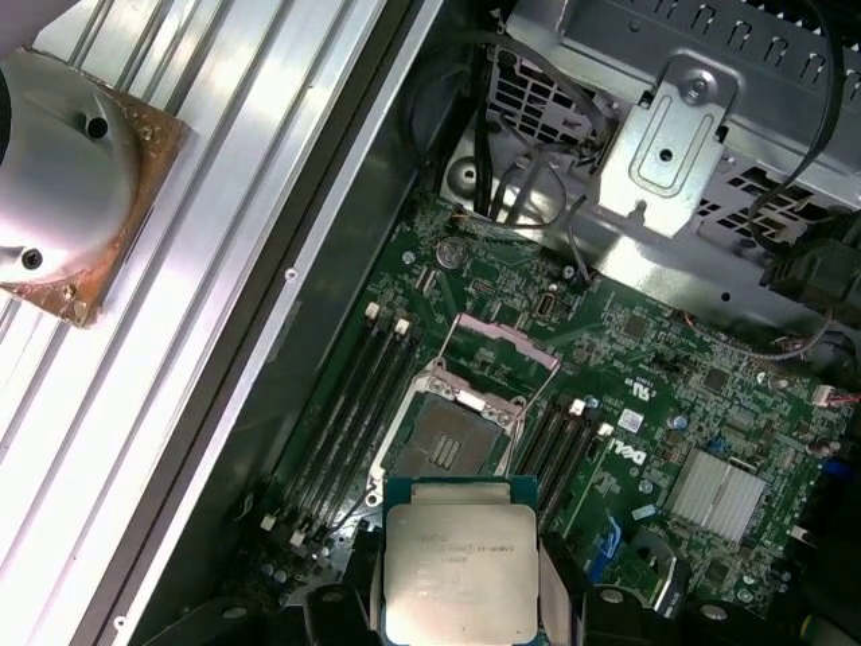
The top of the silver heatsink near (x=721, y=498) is 0.025 m above the table.
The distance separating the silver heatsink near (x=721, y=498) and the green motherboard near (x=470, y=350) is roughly 0.173 m.
